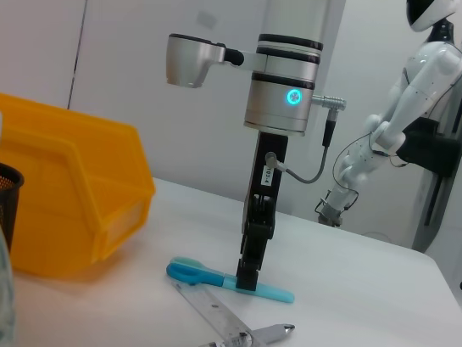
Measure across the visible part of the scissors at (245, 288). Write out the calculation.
Physical size ≈ 12.3 cm
Endpoints: (168, 265), (293, 302)
Apparent size = √((293 - 168)² + (302 - 265)²) = 130 px
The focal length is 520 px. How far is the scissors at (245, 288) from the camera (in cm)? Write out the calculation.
Distance = focal length · physical size / apparent size = 520 · 12.3 / 130 = 49.2 cm
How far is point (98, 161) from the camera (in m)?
0.534
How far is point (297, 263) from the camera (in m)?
0.589
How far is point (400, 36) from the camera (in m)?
2.260
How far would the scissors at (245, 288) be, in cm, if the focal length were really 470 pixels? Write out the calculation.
Distance = focal length · physical size / apparent size = 470 · 12.3 / 130 = 44.5 cm
